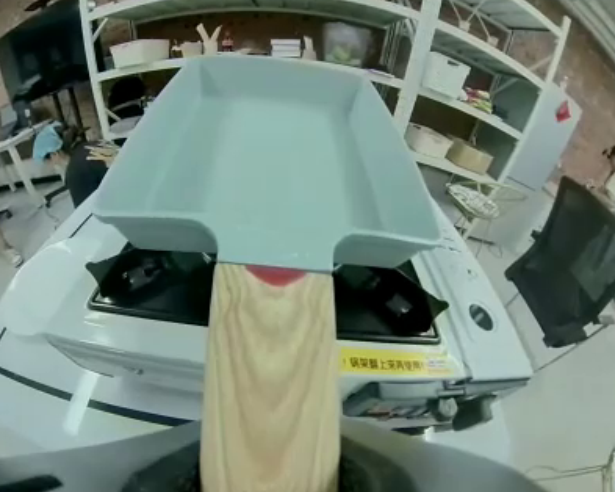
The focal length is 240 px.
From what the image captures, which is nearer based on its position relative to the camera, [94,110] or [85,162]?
[85,162]

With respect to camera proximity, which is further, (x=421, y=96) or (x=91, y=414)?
(x=421, y=96)

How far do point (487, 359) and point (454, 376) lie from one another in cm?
3.3

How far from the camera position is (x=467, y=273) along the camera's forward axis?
0.190 metres

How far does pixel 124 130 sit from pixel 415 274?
1987 millimetres

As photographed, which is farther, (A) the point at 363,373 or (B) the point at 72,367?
(B) the point at 72,367

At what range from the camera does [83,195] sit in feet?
2.664

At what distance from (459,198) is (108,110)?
254.3 cm

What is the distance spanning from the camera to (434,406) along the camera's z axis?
117mm

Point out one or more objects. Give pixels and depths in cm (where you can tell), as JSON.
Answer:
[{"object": "pale blue pan", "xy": [254, 154]}, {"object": "stove", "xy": [460, 287], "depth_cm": 17.4}]

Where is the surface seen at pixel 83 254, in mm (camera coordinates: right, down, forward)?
(-287, -3, 230)

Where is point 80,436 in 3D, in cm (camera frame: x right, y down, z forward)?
(-18.2, 14.6, 9.8)

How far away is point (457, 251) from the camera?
0.212 metres

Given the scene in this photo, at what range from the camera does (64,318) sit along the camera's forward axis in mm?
95

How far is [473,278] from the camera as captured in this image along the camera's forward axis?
18.7cm

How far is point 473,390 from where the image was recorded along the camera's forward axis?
0.117 meters

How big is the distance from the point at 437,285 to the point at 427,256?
33mm

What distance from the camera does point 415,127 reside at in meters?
1.674
